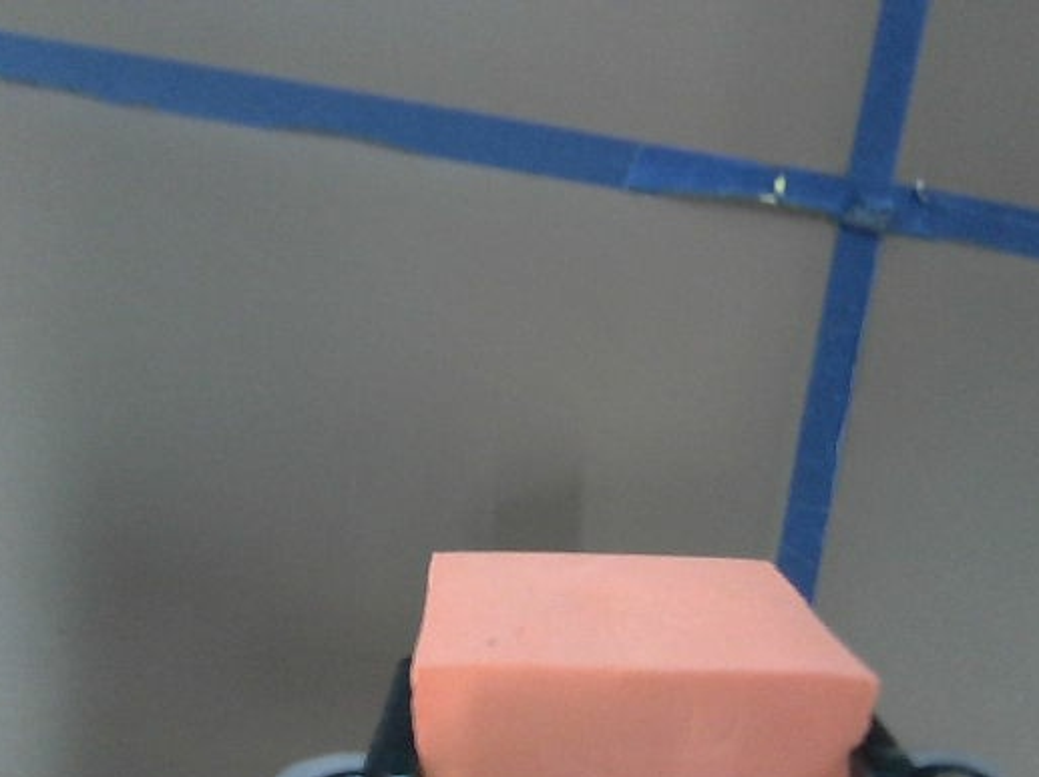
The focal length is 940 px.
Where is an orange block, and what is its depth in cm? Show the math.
Pixel: (642, 723)
Edge pixels: (421, 757), (847, 757)
Apparent size = 847 - 421 = 426 px
Actual size: about 5.6 cm
Depth = focal length * actual size / apparent size = 940 * 5.6 / 426 = 12.4 cm
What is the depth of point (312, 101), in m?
0.207
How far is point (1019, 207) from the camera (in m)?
0.216
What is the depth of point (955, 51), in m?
0.211
